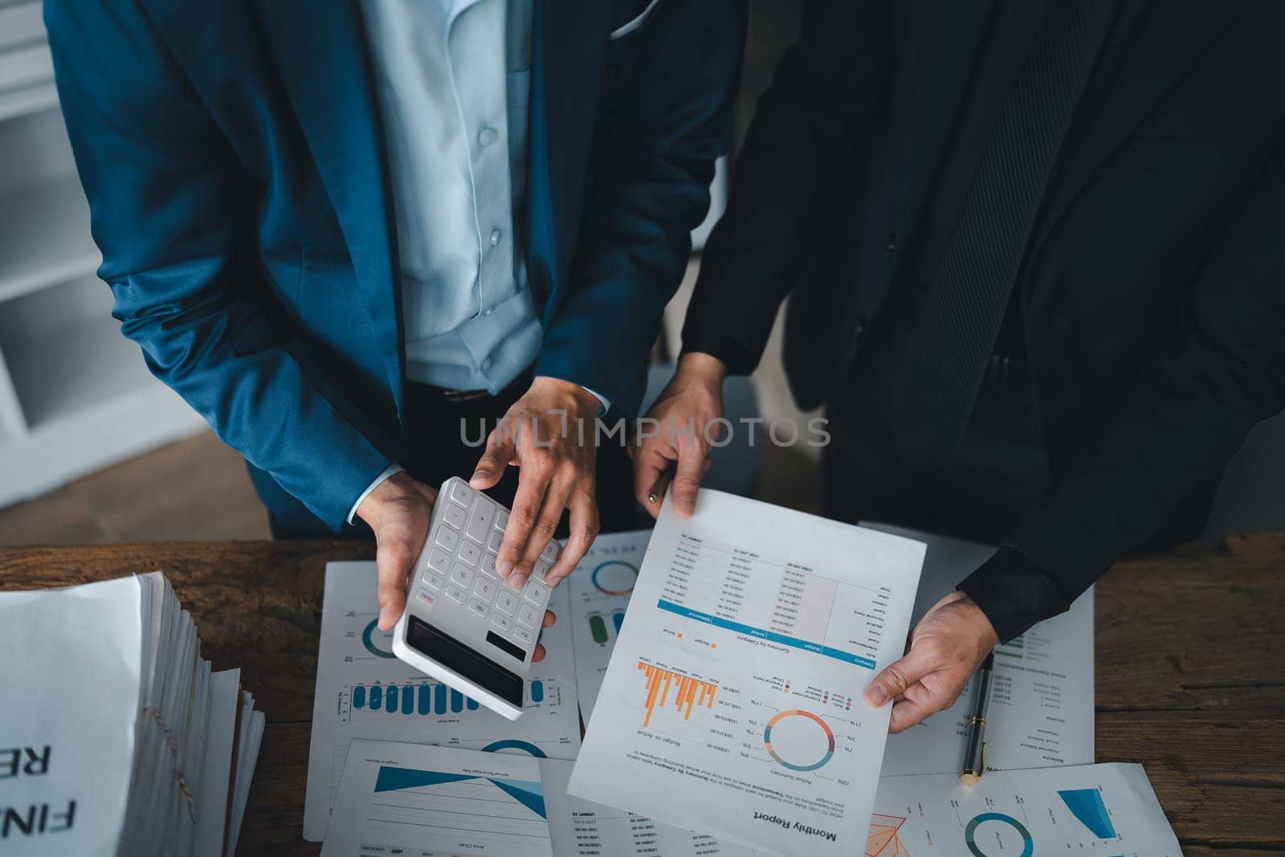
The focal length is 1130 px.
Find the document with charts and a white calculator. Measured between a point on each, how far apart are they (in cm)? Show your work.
Document with charts: pixel (417, 696), depth ~ 90.5 cm
White calculator: pixel (471, 603), depth ~ 84.8 cm
Gap in the image plane ~ 9.9 cm
Depth gap = 90.5 - 84.8 = 5.7 cm
Total distance = sqrt(gap in the image plane**2 + depth gap**2) = sqrt(9.9**2 + 5.7**2) = 11.4 cm
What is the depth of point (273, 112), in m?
0.805
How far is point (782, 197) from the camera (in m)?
1.133
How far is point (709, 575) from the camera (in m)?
0.930
